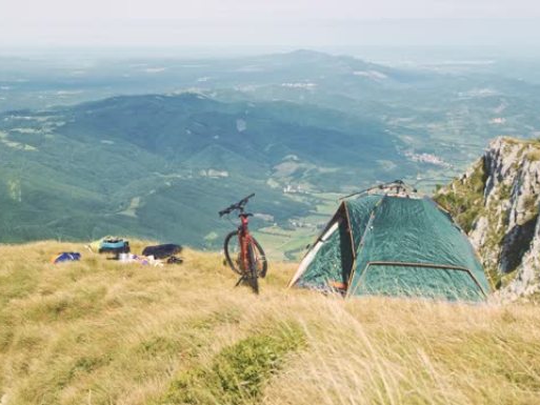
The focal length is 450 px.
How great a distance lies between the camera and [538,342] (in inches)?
227

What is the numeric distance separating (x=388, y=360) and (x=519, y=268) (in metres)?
20.2

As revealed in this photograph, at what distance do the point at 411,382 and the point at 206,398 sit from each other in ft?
8.27

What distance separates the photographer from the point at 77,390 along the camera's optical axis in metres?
7.92

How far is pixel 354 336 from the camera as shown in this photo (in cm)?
590

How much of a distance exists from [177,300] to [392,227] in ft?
30.4

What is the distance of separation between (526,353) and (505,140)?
1501 inches

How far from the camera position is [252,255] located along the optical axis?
15269 millimetres

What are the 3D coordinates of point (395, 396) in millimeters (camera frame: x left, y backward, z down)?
(-1104, -4009, 1712)

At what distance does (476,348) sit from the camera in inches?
221

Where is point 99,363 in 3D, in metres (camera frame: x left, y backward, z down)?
(3.43, -8.92, 3.24)

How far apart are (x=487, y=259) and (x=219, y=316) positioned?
79.6ft

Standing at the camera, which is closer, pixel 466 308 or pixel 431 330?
pixel 431 330

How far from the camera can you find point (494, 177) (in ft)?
124

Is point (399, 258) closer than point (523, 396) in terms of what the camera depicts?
No

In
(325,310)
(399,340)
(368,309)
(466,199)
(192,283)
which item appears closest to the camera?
(399,340)

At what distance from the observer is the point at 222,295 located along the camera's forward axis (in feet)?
37.0

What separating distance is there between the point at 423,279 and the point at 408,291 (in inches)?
72.9

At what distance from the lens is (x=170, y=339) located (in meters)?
8.32

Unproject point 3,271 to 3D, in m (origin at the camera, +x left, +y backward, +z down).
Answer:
(9.62, -15.90, 2.51)

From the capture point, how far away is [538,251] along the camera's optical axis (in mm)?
21491

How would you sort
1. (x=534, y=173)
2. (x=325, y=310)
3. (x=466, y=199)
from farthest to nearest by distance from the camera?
(x=466, y=199) > (x=534, y=173) > (x=325, y=310)

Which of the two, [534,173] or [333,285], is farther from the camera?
[534,173]
